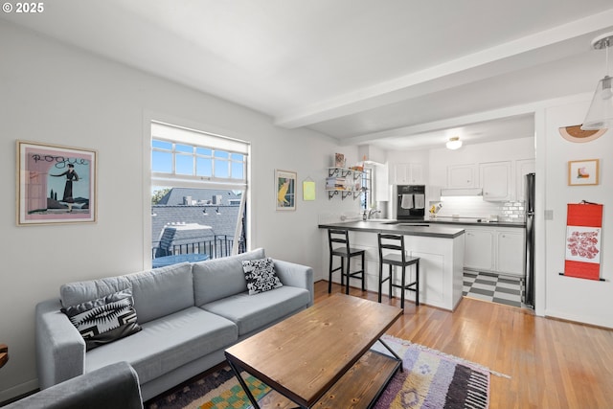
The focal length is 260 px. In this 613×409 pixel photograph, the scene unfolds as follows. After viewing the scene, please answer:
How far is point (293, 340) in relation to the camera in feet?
5.72

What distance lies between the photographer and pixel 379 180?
6449 mm

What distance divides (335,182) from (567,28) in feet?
10.9

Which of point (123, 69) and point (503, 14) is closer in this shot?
point (503, 14)

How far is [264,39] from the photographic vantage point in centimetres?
204

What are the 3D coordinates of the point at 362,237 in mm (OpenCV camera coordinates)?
(896, 521, 4219)

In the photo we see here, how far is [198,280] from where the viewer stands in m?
2.59

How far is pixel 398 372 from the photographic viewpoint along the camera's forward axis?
2129mm

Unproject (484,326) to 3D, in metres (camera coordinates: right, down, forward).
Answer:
(1.96, 1.35, 2.92)

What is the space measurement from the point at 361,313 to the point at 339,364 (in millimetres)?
743

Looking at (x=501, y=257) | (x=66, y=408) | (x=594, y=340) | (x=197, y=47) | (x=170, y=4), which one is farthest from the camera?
(x=501, y=257)

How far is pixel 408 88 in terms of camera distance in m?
2.61

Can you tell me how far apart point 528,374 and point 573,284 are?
64.4 inches

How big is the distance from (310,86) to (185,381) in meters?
2.93

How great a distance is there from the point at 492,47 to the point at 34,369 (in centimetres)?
427

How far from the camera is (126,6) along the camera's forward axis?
168 cm

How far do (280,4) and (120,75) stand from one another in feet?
5.49

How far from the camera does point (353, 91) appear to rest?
9.73 feet

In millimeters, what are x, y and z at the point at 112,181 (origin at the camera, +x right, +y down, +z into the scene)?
(-1720, -204, 2340)

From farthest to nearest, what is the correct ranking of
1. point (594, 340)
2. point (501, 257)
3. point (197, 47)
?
point (501, 257) > point (594, 340) > point (197, 47)

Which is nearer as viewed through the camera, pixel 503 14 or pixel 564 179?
pixel 503 14

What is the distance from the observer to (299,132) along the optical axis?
429 centimetres

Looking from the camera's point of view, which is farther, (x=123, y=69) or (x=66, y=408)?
(x=123, y=69)
